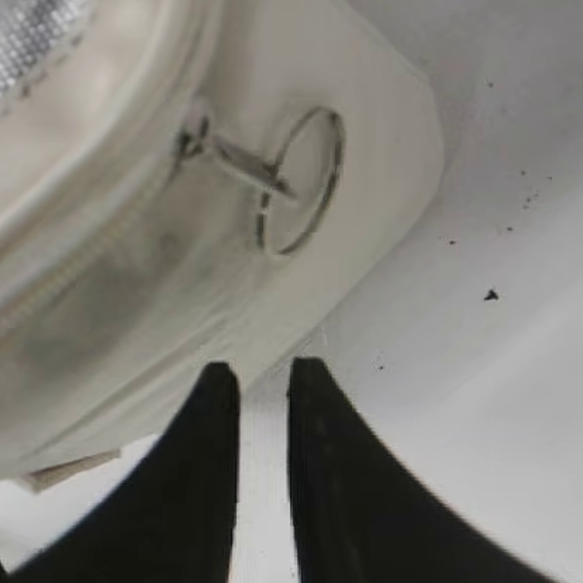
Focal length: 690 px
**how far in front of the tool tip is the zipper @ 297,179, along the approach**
0.021 m

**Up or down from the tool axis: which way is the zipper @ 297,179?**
up

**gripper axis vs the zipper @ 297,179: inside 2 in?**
yes

